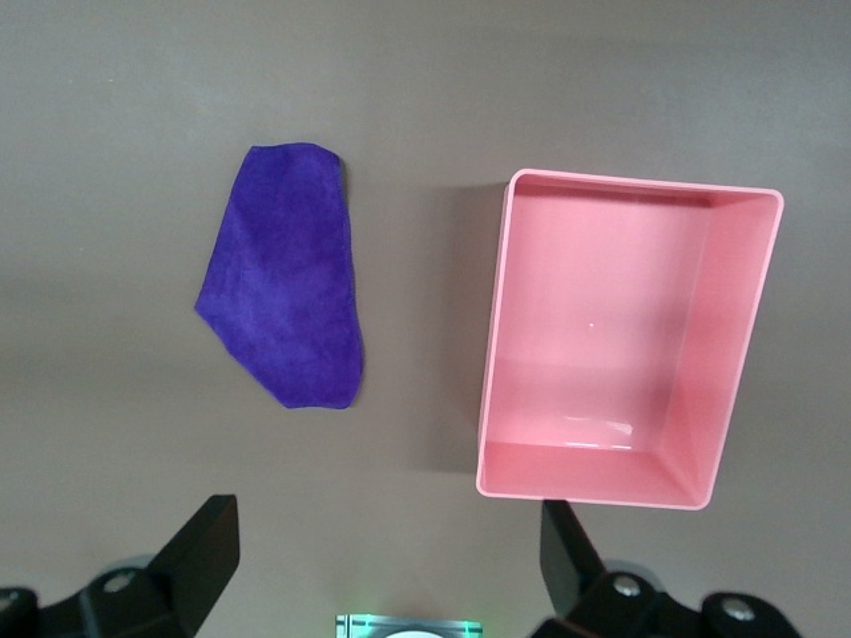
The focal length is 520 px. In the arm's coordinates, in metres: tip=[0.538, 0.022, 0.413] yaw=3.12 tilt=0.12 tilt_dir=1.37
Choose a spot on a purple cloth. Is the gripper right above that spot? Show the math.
Purple cloth: pixel (275, 298)
Spot straight below the gripper: (423, 288)
Offset right in the picture ≈ -0.161 m
Offset up in the picture ≈ -0.008 m
Picture right, in the arm's axes = (cos(yaw), sin(yaw)) = (cos(3.12), sin(3.12)) = (-1.000, 0.022)
Picture up, in the arm's axes = (-sin(yaw), cos(yaw)) = (-0.022, -1.000)
Move = offset right * picture right + offset up * picture up = -0.161 * (-1.000, 0.022) + (-0.008) * (-0.022, -1.000) = (0.161, 0.004) m
Goal = tip + move = (0.538, 0.022) + (0.161, 0.004) = (0.699, 0.026) m
Distance to move = sqrt(0.161^2 + 0.004^2) = 0.161 m
Lined up (within 0.02 m)? 0.161 >= 0.02, so no
